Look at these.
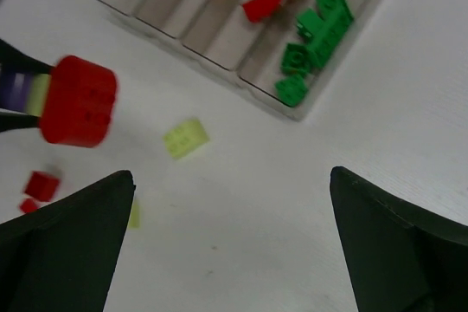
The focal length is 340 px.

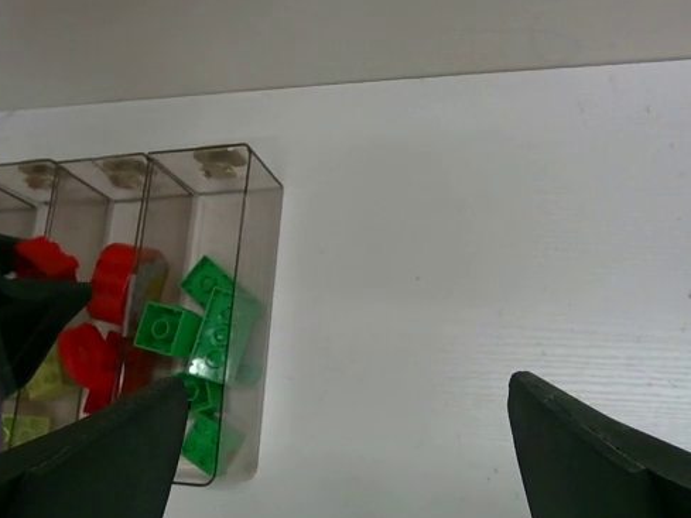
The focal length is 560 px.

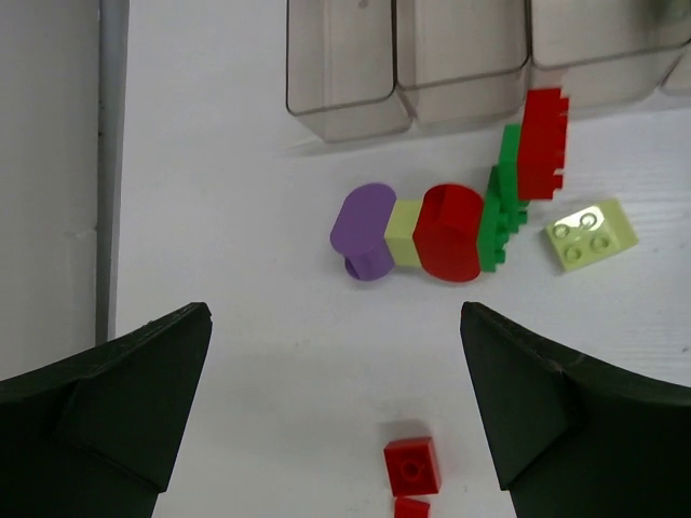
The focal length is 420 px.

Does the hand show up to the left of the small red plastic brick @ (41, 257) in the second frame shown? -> no
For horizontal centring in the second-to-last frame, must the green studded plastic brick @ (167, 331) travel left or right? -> right
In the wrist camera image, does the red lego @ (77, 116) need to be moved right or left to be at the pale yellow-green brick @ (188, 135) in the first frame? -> right
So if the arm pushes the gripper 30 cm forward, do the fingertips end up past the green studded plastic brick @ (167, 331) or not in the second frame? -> yes
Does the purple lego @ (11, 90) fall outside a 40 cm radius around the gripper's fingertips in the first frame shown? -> no
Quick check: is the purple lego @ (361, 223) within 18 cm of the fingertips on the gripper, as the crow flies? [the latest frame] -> yes
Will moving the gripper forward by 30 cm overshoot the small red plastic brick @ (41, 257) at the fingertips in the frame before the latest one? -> yes
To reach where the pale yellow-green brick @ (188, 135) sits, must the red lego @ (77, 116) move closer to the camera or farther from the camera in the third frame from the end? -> farther
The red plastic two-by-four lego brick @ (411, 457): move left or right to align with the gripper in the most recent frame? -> left
